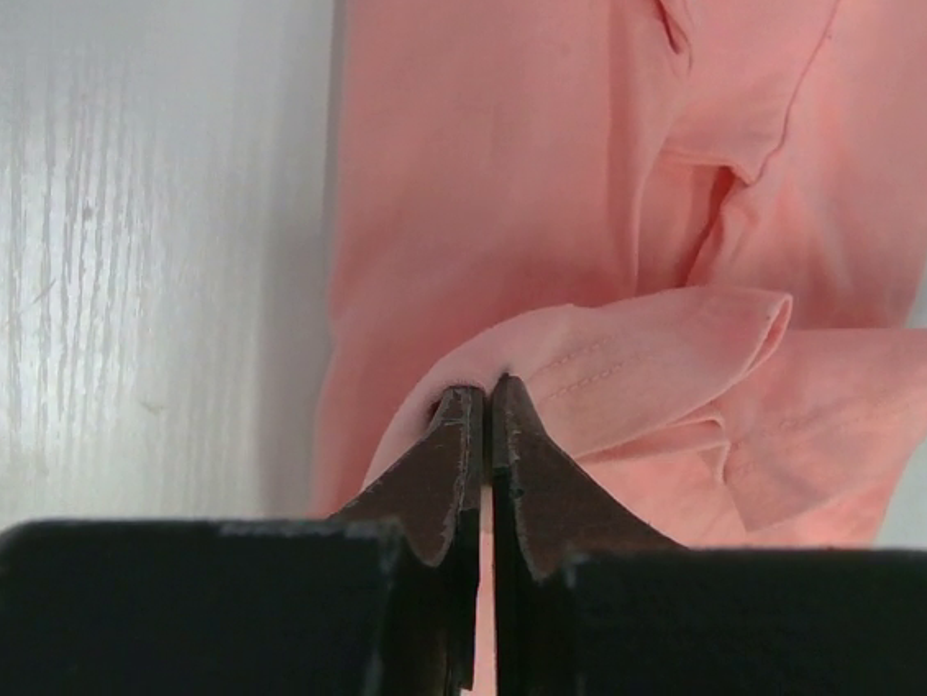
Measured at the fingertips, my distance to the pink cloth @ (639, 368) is 4.1 cm.
